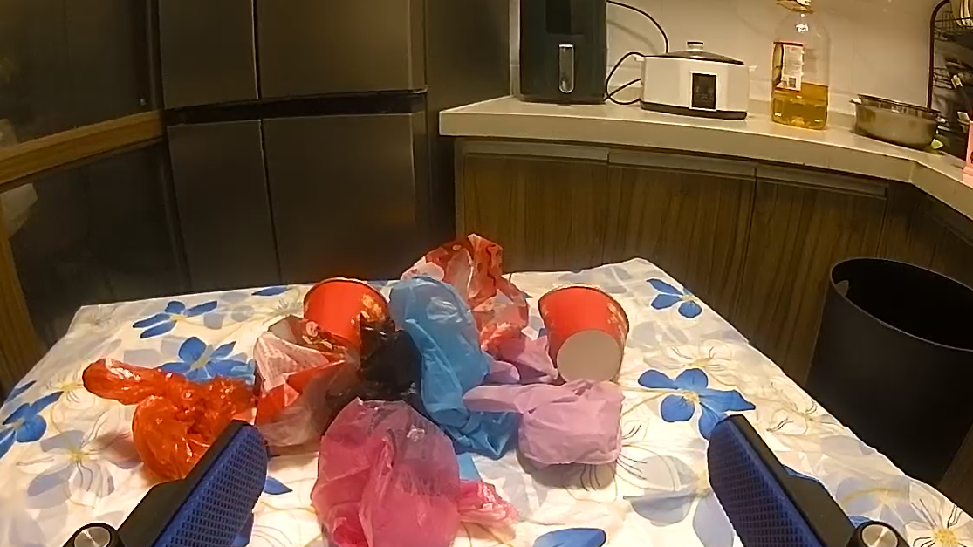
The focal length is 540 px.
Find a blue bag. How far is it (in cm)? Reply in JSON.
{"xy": [445, 353], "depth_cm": 33.9}
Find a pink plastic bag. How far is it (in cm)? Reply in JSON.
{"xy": [392, 483], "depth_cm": 23.7}
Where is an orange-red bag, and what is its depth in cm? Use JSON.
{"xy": [173, 403], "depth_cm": 30.5}
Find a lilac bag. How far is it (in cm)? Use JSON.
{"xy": [565, 417], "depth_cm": 33.5}
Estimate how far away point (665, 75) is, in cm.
113.6
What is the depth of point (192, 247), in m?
1.250
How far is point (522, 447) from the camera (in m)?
0.340
